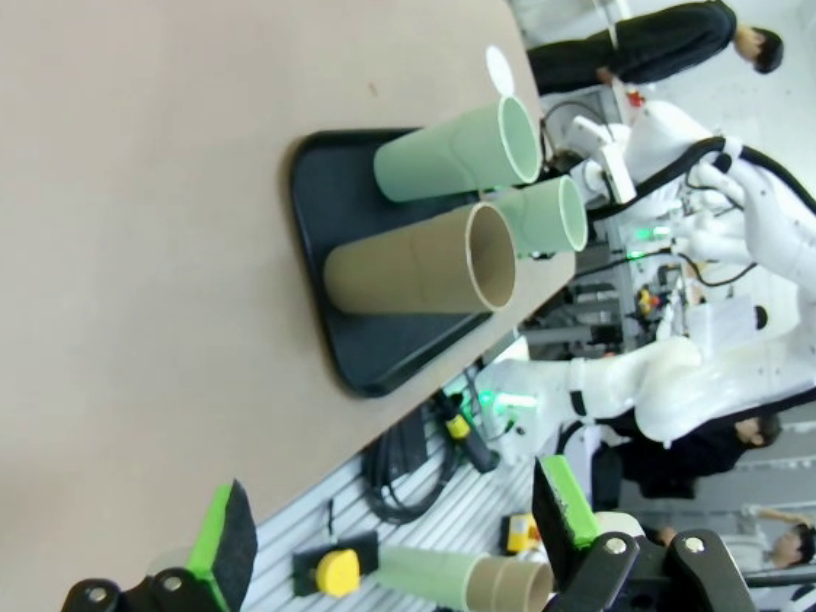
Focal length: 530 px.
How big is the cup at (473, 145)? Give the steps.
Physical size ≈ 17.2 cm
Opposite edges: (374, 161), (536, 136)
Size in the image = sqrt((536 - 374)^2 + (161 - 136)^2) = 164 px
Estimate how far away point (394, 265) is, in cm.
42.4
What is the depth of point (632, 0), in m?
2.956
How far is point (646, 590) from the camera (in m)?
0.081
